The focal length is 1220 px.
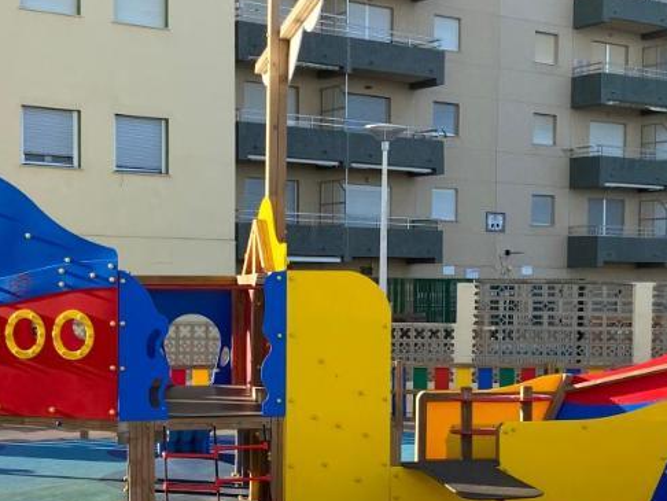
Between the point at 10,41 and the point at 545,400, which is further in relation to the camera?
the point at 10,41

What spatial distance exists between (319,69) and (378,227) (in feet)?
15.6

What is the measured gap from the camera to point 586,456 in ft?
36.5

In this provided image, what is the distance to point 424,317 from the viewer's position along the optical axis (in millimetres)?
34568

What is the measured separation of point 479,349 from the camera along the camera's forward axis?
65.3ft

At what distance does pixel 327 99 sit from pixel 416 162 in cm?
318

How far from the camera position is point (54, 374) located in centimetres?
1051

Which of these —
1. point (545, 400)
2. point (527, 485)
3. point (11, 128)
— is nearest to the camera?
point (527, 485)

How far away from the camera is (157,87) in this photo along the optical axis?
2734cm

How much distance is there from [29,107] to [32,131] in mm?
478

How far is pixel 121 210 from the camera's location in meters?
26.8

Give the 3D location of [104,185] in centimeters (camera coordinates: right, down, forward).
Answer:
(-488, -135, 2653)

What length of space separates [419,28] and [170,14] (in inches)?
457

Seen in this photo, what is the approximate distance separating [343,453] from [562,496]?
6.87ft

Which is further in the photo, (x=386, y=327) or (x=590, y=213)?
(x=590, y=213)

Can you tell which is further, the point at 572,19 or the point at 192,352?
the point at 572,19

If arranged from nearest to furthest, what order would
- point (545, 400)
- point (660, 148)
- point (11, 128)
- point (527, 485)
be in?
point (527, 485) < point (545, 400) < point (11, 128) < point (660, 148)

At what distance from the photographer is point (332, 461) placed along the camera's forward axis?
10783 millimetres

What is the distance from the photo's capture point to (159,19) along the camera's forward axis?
27490 millimetres

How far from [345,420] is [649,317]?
10612mm

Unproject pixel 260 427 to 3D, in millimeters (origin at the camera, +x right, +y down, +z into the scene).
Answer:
(-655, 1588, 10849)

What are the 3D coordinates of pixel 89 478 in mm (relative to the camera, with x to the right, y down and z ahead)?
(-2763, 2592, 13794)

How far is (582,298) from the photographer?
20.1m
